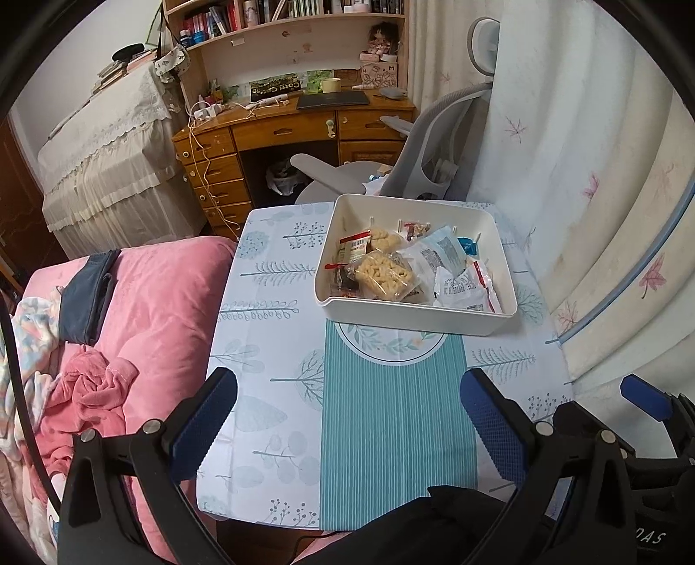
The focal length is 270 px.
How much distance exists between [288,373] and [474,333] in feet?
1.030

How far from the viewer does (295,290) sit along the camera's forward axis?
495 millimetres

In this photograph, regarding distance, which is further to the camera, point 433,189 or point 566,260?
point 433,189

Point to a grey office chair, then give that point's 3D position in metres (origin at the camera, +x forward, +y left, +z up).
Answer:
(417,161), at (0.576, -0.173, 0.322)

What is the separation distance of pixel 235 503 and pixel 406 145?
0.743m

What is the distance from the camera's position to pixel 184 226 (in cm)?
134.0

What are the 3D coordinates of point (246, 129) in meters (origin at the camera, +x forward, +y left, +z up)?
(1.009, 0.460, 0.763)

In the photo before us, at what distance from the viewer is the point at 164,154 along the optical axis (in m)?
1.055

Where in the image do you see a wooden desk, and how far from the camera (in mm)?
(282, 131), 1033 mm

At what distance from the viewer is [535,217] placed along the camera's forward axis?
0.473 m

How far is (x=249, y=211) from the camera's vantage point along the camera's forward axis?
55.82 inches

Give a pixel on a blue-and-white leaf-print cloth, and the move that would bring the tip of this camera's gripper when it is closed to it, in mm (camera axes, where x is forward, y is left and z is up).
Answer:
[269, 348], offset (303, 127, -55)

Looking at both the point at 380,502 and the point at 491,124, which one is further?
the point at 491,124

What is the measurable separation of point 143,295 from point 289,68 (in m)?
1.444

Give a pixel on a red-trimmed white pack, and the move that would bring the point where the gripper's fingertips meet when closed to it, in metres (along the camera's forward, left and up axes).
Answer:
[469, 287], offset (0.232, -0.181, 0.045)

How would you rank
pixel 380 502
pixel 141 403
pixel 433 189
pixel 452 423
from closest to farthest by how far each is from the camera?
pixel 380 502
pixel 452 423
pixel 141 403
pixel 433 189

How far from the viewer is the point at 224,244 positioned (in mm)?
780

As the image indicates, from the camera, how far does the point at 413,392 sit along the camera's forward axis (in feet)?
1.252

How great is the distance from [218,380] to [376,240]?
45.2 cm

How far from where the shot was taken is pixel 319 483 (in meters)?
0.310

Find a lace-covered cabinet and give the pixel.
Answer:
(108, 165)

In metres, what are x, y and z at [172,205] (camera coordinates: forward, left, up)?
(1.206, 0.966, 0.495)

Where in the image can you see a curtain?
(608,196)
